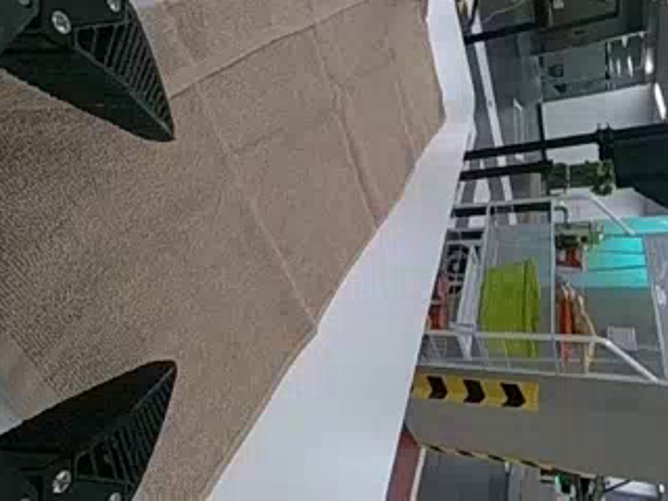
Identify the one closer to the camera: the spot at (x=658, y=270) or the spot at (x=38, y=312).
spot at (x=38, y=312)
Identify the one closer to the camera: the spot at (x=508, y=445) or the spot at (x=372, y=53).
spot at (x=372, y=53)
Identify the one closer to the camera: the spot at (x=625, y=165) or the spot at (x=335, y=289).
spot at (x=335, y=289)
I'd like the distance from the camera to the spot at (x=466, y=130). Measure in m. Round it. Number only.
1.03
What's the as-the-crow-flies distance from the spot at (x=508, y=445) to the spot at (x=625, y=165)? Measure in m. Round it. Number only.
1.60
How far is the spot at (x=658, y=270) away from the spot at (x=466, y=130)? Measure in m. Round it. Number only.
1.31
